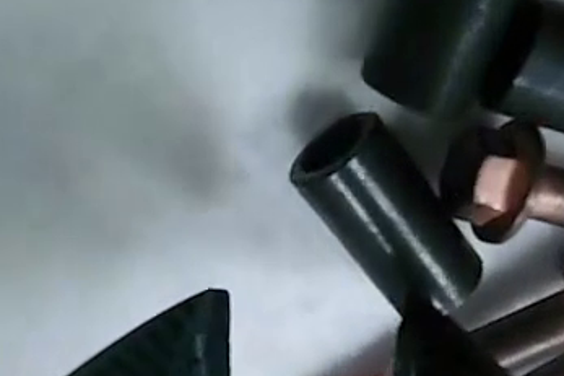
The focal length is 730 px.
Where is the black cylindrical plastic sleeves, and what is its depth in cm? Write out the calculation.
Pixel: (386, 212)
Edge pixels: (322, 134), (459, 305)
Size in the image = √((459 − 322)² + (305 − 134)²) = 219 px
Actual size ≈ 3.9 cm
Distance from the camera = focal length × actual size ÷ size in the image = 730 × 3.9 ÷ 219 = 13.0 cm
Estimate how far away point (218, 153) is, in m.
0.129
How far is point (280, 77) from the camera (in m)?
0.122
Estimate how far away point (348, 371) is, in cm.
14.8
